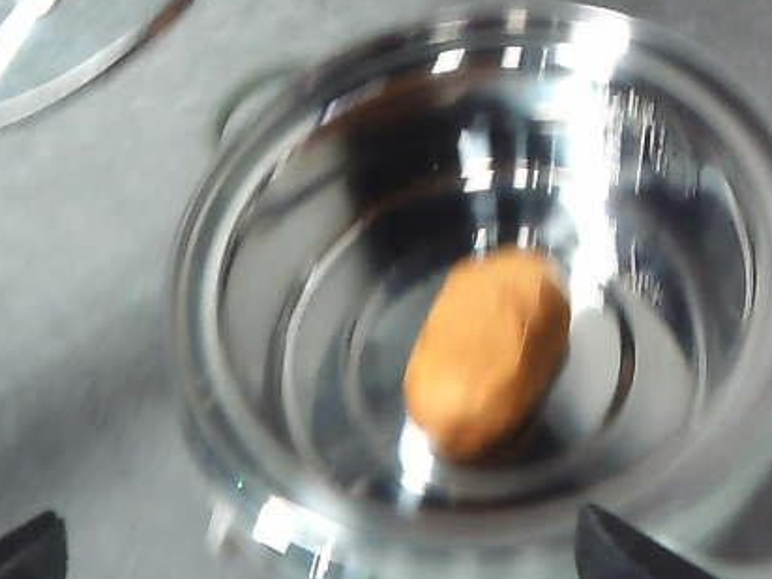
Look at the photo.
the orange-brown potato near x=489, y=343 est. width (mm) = 56
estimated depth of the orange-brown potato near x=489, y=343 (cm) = 33.3
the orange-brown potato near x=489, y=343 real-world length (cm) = 9.2
